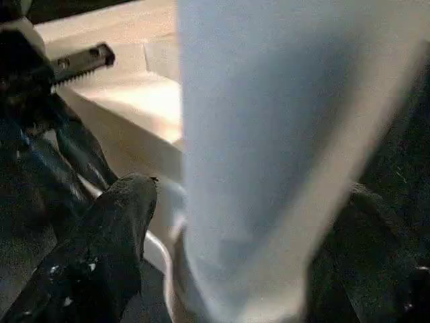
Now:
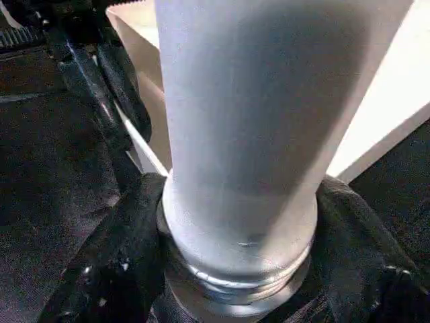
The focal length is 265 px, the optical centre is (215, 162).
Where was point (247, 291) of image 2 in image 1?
out of view
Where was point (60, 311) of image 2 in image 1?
on the gripper
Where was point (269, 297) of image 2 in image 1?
out of view
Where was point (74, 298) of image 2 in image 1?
on the gripper
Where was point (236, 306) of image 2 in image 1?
out of view
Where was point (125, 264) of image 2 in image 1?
on the gripper
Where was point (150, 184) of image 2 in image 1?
on the gripper
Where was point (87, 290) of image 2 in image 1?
on the gripper
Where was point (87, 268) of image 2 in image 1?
on the gripper
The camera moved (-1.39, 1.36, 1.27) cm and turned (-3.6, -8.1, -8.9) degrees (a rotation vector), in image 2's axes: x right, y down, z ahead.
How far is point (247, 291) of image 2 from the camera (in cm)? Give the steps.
Match in image 1: out of view, so can't triangulate
Depth by eye ≈ 7.5 cm
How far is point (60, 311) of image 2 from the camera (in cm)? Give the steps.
Match in image 1: it moves with the camera, so can't triangulate
Depth by eye ≈ 4.8 cm
